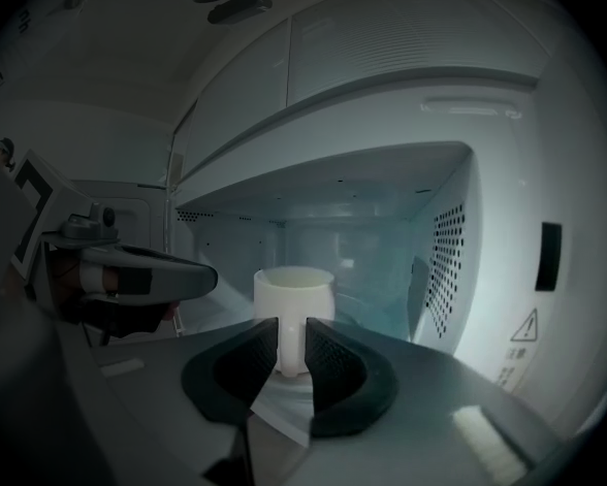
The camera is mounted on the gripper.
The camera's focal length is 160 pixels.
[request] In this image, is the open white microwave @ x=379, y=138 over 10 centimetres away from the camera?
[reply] no
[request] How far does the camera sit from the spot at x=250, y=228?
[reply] 33.7 centimetres
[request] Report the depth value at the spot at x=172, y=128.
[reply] 159.7 centimetres
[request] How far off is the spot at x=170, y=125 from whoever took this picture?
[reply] 156.7 centimetres
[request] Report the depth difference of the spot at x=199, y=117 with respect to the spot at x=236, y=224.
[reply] 69.4 centimetres
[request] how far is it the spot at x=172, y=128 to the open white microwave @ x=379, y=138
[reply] 304.0 centimetres
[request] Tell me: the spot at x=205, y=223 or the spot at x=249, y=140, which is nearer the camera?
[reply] the spot at x=249, y=140
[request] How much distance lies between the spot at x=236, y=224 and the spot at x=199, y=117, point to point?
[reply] 151.1 centimetres
